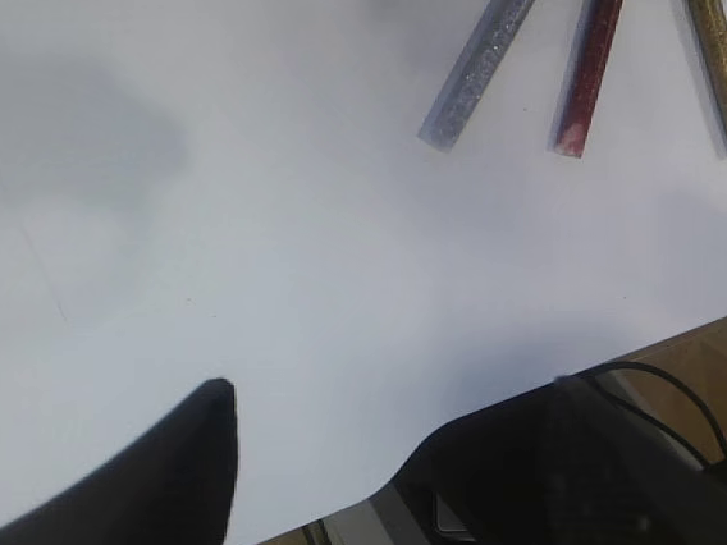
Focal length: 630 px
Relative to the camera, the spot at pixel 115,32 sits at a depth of 27.7 cm.
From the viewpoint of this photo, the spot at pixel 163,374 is 30.5 cm away.
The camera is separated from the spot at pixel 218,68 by 28.9 cm.
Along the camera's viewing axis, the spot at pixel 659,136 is 34.6 cm out.
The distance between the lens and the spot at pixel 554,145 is 33.2 cm.
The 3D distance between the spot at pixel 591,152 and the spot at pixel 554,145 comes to 2.3 cm.
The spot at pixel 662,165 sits 34.9 cm from the camera.
